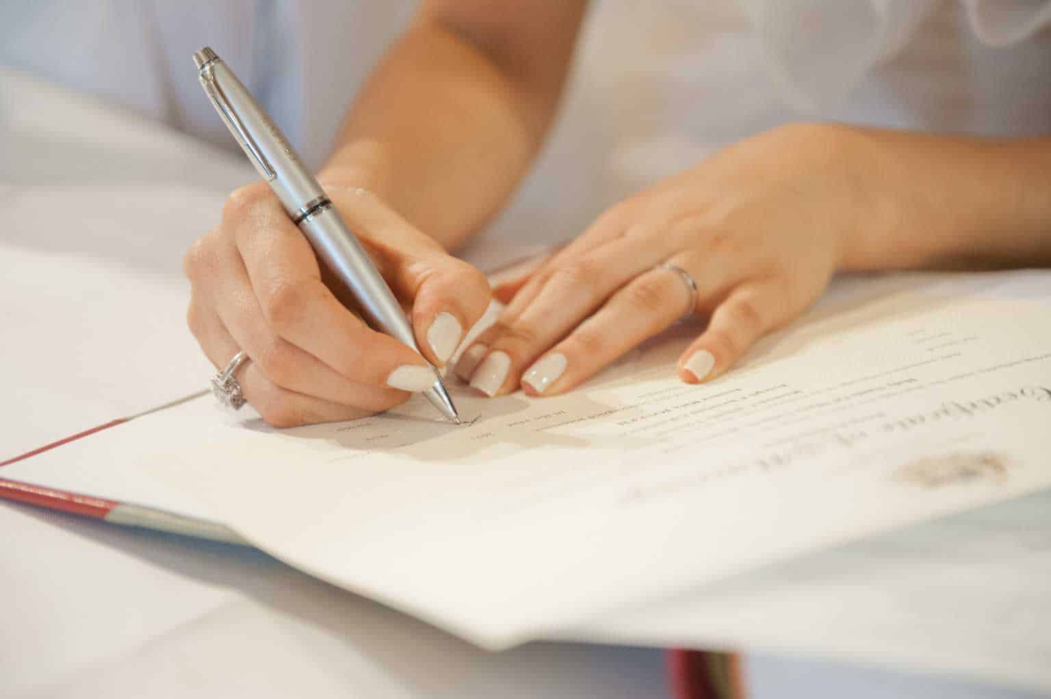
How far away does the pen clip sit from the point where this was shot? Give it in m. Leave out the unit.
0.406

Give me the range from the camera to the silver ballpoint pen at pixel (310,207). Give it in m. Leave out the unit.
0.402

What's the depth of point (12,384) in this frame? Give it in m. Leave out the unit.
0.449

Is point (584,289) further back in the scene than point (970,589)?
yes

